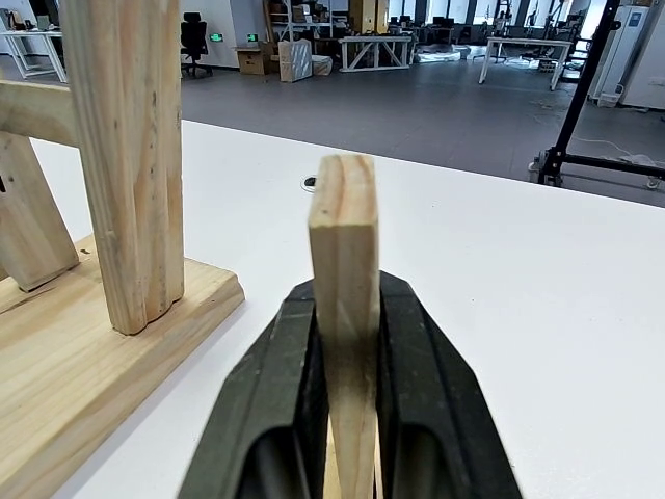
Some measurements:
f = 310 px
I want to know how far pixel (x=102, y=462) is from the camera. 5.4 inches
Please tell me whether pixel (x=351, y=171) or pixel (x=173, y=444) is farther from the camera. pixel (x=173, y=444)
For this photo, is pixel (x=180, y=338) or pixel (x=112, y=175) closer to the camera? pixel (x=112, y=175)
